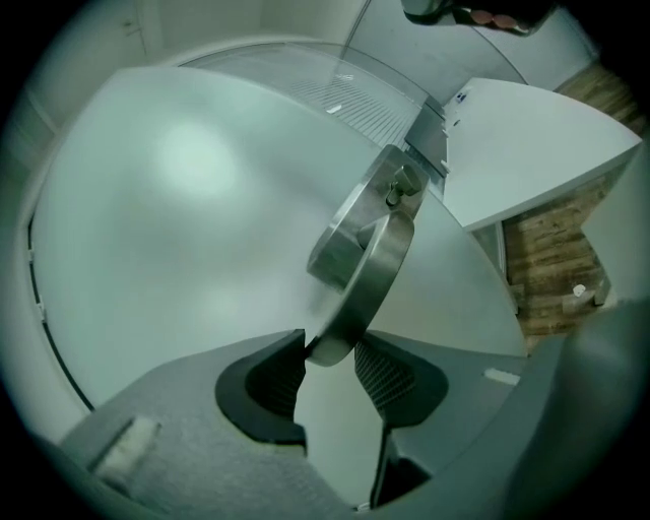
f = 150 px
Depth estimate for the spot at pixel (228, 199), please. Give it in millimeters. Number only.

273

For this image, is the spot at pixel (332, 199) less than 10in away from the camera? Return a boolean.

False

